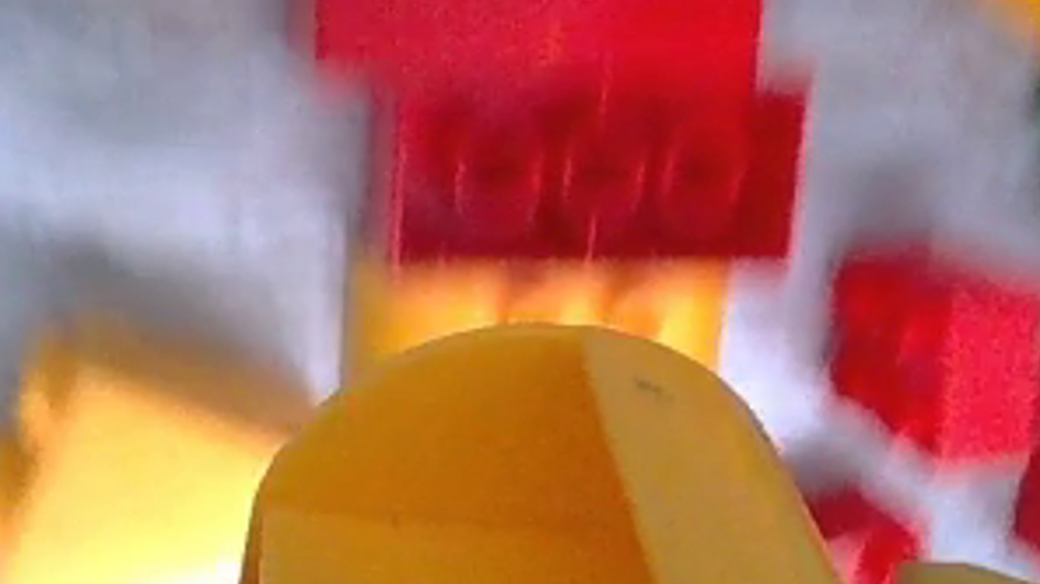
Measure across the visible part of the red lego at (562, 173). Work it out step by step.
Physical size ≈ 6.4 cm
Edge pixels: (383, 173), (796, 173)
Size in pixels = 796 − 383 = 413 px
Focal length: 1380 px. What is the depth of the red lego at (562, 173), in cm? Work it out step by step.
Depth = focal length × physical size ÷ size in pixels = 1380 × 6.4 ÷ 413 = 21.4 cm
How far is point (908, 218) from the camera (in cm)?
24.7
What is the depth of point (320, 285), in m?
0.215
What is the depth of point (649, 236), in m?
0.208
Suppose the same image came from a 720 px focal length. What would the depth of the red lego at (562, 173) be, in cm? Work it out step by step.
Depth = focal length × physical size ÷ size in pixels = 720 × 6.4 ÷ 413 = 11.2 cm
